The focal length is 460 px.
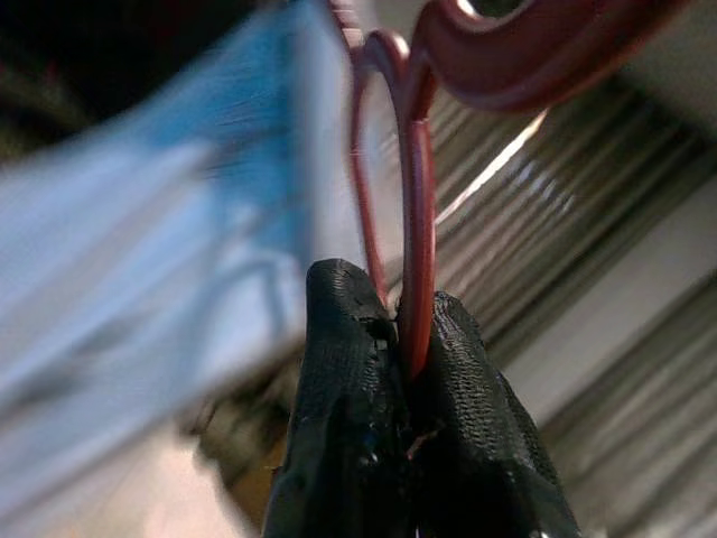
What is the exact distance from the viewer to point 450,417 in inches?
2.35

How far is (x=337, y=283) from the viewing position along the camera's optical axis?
0.083 meters

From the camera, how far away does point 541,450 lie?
0.206 feet

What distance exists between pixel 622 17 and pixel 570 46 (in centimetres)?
1.0

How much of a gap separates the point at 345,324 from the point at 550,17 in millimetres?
49

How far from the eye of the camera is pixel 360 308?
0.075 metres

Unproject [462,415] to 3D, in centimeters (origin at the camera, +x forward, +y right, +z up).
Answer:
(5.9, 1.3, -1.9)

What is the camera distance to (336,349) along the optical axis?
6.7 centimetres

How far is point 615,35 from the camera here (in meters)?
0.050

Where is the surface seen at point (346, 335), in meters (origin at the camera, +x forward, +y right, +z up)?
(0.069, -0.002, -0.011)

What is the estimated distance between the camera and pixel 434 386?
0.063 metres

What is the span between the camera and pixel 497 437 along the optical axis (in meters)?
0.058

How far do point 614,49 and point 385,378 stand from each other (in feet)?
0.160

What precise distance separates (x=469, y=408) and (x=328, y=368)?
0.020 meters

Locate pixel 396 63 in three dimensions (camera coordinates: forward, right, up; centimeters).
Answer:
(7.5, 0.6, 3.3)

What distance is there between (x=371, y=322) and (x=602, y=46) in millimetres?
47

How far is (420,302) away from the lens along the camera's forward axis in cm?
6.9

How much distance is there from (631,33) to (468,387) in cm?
4.8
